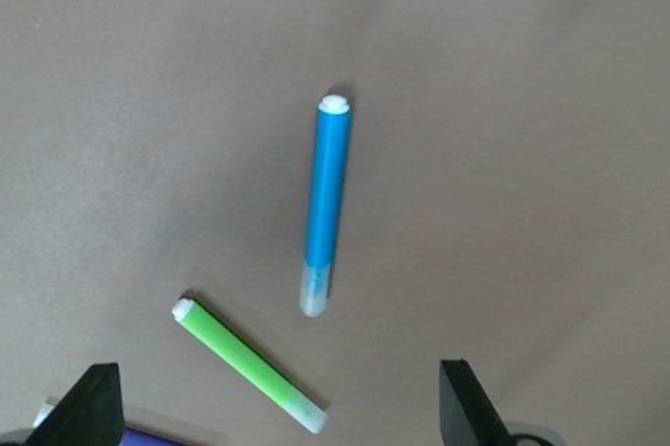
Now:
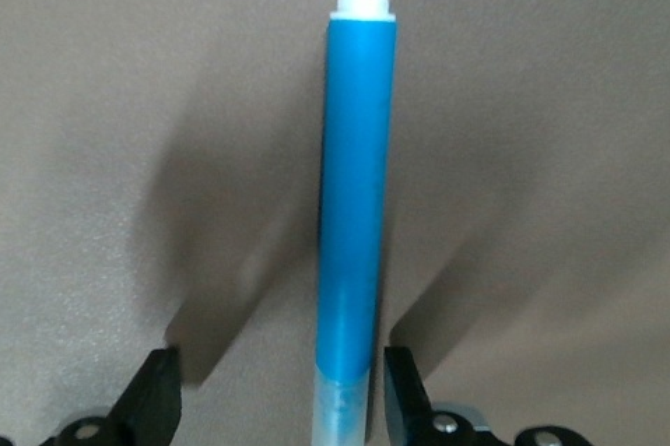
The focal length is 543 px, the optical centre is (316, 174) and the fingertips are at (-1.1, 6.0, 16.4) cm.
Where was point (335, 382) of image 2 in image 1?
[313, 267]
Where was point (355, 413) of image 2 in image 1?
[322, 282]
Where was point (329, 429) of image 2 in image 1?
[309, 290]
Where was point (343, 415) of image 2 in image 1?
[316, 283]
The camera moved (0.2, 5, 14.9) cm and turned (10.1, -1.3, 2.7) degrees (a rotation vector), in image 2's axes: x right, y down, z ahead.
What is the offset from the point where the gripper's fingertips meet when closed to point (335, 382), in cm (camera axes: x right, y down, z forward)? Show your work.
Same point in image 1: (313, 267)
Lens distortion: small, but there's too little parallax to triangulate reliably
Estimated depth ≈ 14.7 cm
Right of the camera = (x − centre x) × depth ÷ focal length = (335 − 316) × 14.7 ÷ 543 = 0.5 cm
Down from the camera = (y − centre y) × depth ÷ focal length = (382 − 174) × 14.7 ÷ 543 = 5.6 cm
From the fingertips = (right, down, depth) − fingertips = (0.5, 5.6, 14.7) − (-1.1, 6.0, 16.4) = (1.6, -0.4, -1.7) cm
If I closed now, would that point be between the fingertips? yes
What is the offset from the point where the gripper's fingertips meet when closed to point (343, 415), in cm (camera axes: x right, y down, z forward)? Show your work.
Same point in image 1: (316, 283)
Lens distortion: small
With the camera's turn undone = (316, 283) rotated by (-10.1, 1.3, -2.7) degrees = (336, 387)
Shift in y = 387 − 415 = -28 px
Pixels from centre = 387 − 174 = 213 px
Depth = (focal length × move down − pixels from centre × move ahead) ÷ shift = (543 × 5 − 213 × 14.9) ÷ (-28) = (2715 − 3173.7) ÷ (-28) = -458.7 ÷ (-28) = 16.4 cm
Right of the camera = (x − centre x) × depth ÷ focal length = (343 − 316) × 16.4 ÷ 543 = 0.8 cm
Down from the camera = (y − centre y) × depth ÷ focal length = (415 − 174) × 16.4 ÷ 543 = 7.3 cm
From the fingertips = (right, down, depth) − fingertips = (0.8, 7.3, 16.4) − (-1.1, 6.0, 16.4) = (1.9, 1.3, 0.0) cm
If I closed now, would that point be between the fingertips? maybe
